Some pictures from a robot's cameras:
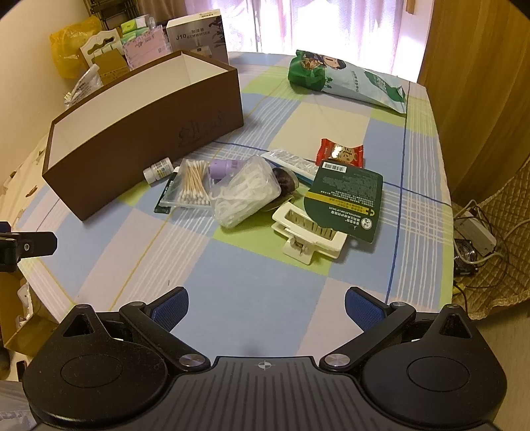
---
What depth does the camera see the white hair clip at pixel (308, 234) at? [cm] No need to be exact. Approx. 27 cm
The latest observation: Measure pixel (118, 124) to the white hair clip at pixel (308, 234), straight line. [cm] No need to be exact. Approx. 30 cm
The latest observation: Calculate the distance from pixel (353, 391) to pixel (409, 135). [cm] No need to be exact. Approx. 49 cm
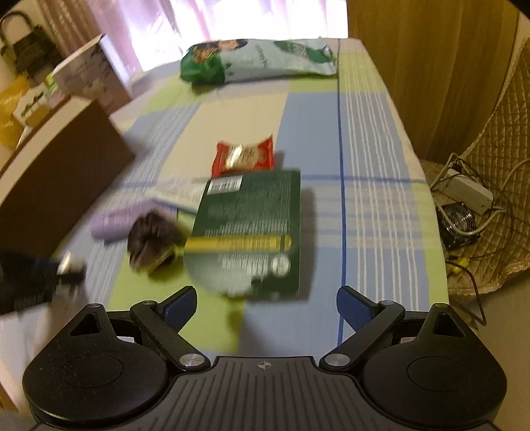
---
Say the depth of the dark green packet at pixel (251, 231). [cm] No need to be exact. Approx. 19 cm
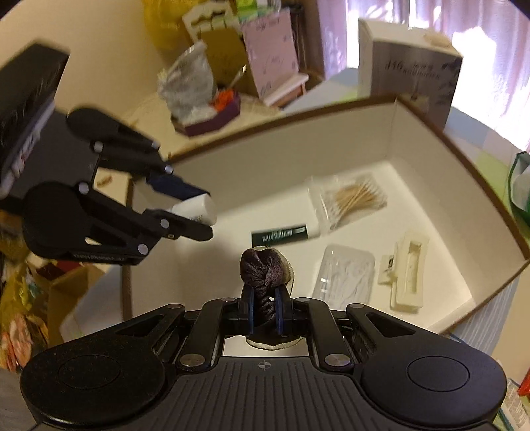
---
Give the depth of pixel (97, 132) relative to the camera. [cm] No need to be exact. Approx. 15 cm
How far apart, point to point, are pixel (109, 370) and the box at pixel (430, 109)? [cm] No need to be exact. Approx. 42 cm
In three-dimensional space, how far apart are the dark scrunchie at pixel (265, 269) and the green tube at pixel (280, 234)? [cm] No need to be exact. Approx. 17 cm
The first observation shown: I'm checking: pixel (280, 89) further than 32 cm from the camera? Yes
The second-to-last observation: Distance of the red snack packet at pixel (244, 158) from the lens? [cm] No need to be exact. Approx. 25 cm
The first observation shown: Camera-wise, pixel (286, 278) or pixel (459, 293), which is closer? Pixel (286, 278)
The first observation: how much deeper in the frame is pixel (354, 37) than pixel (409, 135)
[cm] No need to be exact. Approx. 66 cm
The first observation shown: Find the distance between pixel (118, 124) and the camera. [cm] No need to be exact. Approx. 28 cm
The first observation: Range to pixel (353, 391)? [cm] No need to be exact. Approx. 5 cm
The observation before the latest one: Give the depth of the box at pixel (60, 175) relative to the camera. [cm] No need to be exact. Approx. 24 cm
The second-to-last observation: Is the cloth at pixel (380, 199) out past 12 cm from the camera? Yes
